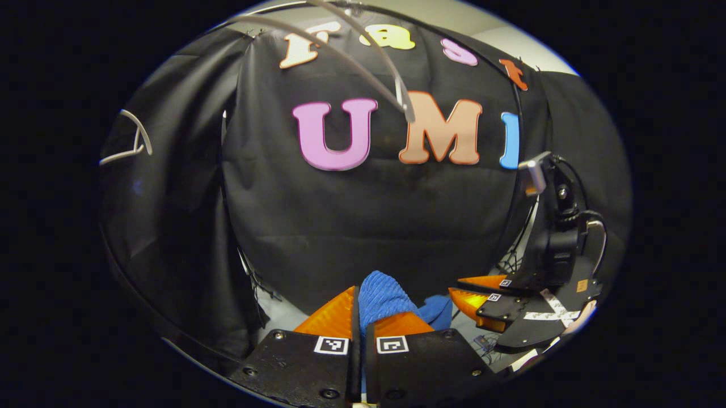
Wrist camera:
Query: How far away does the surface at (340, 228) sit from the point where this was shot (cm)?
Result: 66.3 cm
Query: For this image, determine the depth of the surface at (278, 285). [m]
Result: 0.792 m
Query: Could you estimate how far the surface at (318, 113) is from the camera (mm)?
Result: 518 mm
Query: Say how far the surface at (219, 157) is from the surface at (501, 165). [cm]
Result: 119.7 cm
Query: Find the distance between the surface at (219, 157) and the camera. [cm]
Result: 58.7 cm
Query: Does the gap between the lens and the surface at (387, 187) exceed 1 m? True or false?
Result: false
